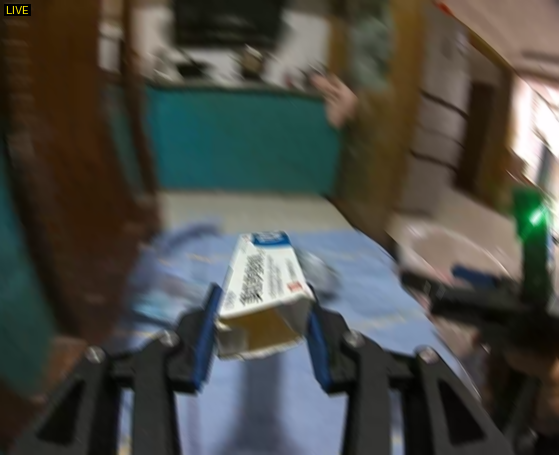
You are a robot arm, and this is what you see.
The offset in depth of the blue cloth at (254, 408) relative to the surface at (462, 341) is -5.0 inches.
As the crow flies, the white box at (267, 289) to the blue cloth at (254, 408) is 6.4 inches.
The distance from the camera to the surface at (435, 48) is 49.9 inches.
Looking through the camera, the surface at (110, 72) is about 8.0 inches away.
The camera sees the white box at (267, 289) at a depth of 4.1 inches.
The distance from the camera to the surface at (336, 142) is 67.2 inches.
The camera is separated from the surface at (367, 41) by 50.1 inches.
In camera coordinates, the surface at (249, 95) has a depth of 57.4 inches.
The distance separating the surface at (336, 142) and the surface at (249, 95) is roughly 27.0 inches.
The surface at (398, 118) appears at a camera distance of 43.2 inches.
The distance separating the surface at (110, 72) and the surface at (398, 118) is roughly 49.5 inches.
